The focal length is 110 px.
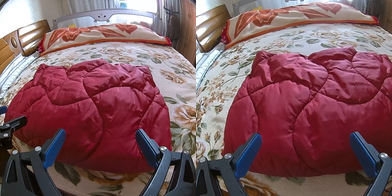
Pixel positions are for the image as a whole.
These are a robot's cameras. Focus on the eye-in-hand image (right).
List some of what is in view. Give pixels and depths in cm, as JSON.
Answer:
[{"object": "floral bedspread", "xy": [348, 40], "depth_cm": 59.3}, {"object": "red quilted padded garment", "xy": [318, 101], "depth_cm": 20.1}]

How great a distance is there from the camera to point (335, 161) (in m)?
0.147

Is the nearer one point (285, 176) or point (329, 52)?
point (285, 176)

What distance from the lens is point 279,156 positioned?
161 mm

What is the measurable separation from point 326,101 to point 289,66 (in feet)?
0.463

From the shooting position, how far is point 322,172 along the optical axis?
0.509ft

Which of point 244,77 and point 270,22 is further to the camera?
point 270,22

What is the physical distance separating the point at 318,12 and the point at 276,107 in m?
1.167

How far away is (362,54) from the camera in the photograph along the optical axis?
0.281 metres

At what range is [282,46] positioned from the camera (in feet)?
2.028

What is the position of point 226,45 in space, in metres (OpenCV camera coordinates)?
(-0.732, -0.555, 0.896)

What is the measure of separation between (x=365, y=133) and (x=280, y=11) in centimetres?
129.7

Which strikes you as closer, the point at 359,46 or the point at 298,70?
the point at 298,70

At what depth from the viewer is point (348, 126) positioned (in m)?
0.159

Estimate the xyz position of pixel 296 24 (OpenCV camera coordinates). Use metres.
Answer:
(0.008, -0.710, 0.889)

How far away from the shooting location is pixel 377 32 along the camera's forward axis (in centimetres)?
70.0

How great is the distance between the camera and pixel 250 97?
0.792 feet

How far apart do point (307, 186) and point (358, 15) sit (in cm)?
152.5
